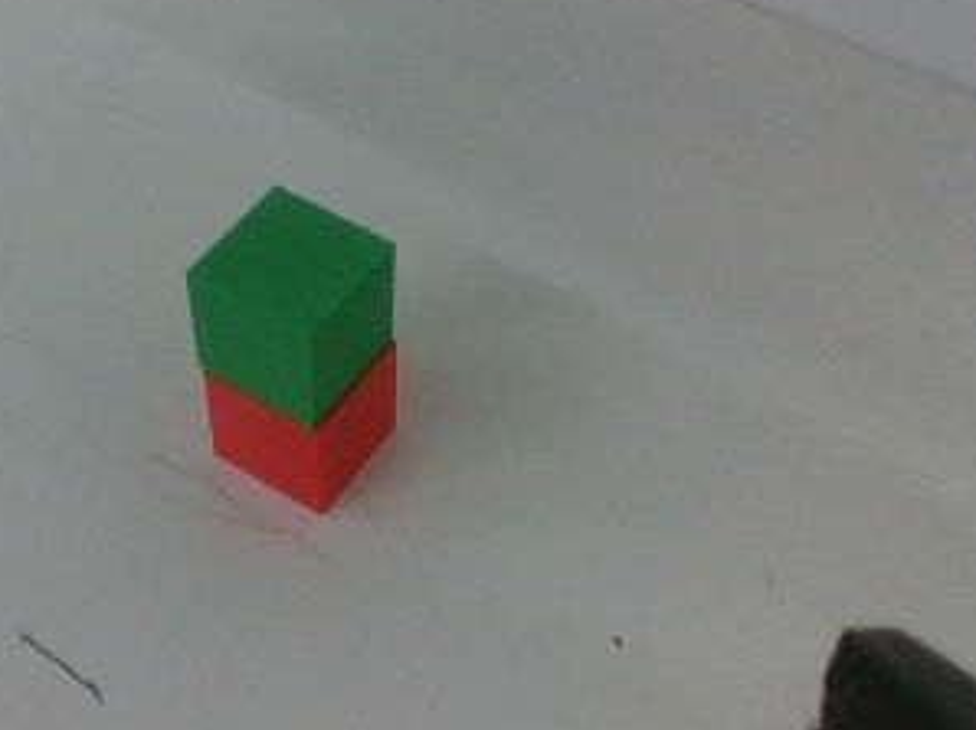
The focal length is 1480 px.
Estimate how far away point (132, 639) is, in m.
0.513
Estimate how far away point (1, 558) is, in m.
0.536
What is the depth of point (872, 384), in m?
0.582
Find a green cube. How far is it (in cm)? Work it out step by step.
Location: (296, 276)
Endpoints: (244, 387), (339, 216)
Apparent size = √((339 - 244)² + (387 - 216)²) = 196 px
Real size ≈ 6.8 cm
Depth = focal length × real size / apparent size = 1480 × 6.8 / 196 = 51.3 cm
